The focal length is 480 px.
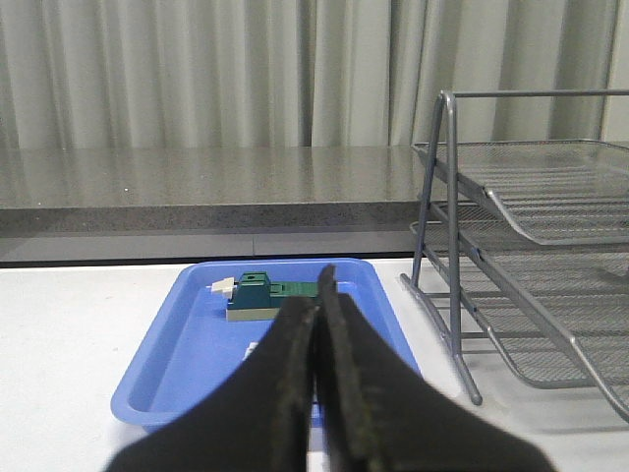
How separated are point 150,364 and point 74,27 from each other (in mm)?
1017

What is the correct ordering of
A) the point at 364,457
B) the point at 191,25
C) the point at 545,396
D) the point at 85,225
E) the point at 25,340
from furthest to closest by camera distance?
the point at 191,25, the point at 85,225, the point at 25,340, the point at 545,396, the point at 364,457

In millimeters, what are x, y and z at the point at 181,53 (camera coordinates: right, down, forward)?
(-325, -389, 1175)

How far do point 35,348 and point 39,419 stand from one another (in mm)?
132

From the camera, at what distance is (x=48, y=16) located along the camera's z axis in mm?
1181

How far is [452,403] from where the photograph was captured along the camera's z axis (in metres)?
0.07

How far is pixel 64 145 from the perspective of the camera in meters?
1.29

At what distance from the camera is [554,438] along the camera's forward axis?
39.5 cm

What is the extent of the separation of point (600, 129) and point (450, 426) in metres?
1.46

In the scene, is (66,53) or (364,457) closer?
(364,457)

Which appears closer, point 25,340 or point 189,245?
point 25,340

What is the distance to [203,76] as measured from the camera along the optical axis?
1.21 metres

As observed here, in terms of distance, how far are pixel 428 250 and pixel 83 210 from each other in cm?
51.0

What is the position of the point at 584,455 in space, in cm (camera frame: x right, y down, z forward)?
(20.7, 18.6, 37.3)

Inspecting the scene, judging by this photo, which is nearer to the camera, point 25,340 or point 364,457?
point 364,457

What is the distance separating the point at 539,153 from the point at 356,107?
25.42 inches

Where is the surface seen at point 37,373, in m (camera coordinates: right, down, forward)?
(-0.279, 0.160, 0.489)

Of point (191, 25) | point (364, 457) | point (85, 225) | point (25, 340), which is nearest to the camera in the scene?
point (364, 457)

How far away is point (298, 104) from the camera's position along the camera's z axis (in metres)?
1.23

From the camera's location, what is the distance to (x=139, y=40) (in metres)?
1.17

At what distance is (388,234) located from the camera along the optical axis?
764 millimetres

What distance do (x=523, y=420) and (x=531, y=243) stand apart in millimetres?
158

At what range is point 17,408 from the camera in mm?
437
